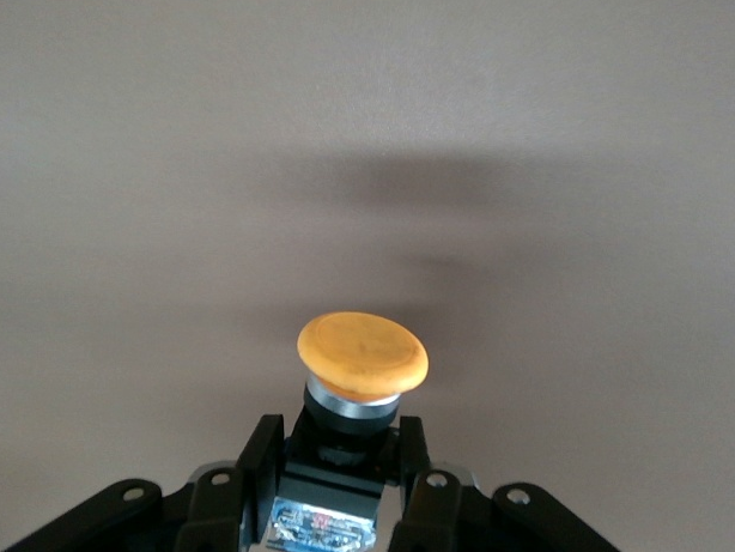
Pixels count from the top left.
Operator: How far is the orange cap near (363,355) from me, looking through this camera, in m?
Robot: 0.13
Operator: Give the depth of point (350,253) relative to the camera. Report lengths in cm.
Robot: 29
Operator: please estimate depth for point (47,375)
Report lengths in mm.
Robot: 339
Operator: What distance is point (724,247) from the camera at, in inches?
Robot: 10
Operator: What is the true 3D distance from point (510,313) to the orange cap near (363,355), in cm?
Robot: 18
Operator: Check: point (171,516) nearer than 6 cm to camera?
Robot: No
